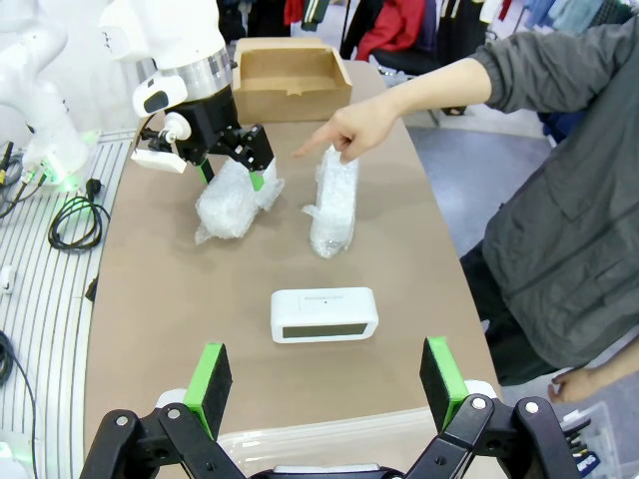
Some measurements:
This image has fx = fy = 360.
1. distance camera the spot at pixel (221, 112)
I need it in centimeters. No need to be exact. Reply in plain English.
It's roughly 42 cm from the lens.
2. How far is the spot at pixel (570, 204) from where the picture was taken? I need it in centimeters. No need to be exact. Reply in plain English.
It's 50 cm away.
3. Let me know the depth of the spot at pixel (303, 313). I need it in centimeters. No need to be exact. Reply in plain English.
I'd estimate 44 cm.
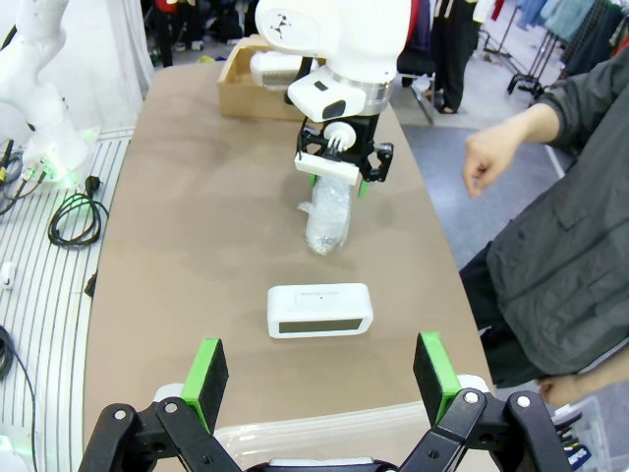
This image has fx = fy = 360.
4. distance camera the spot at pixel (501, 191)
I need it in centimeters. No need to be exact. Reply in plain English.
It's roughly 206 cm from the lens.
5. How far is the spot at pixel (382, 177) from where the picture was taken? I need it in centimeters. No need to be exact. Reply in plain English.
It's 53 cm away.
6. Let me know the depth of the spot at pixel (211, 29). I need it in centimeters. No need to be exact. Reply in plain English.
I'd estimate 267 cm.
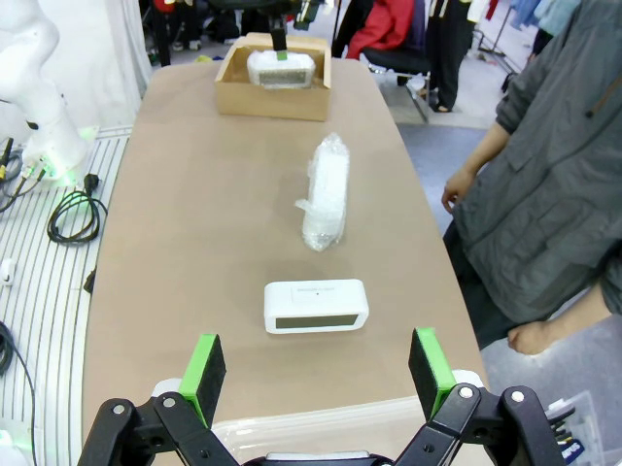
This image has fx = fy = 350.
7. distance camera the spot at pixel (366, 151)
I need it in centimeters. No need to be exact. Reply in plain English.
It's roughly 71 cm from the lens.
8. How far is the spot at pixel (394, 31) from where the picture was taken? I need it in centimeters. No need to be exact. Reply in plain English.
It's 203 cm away.
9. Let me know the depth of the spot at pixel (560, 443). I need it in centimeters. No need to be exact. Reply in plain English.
I'd estimate 115 cm.
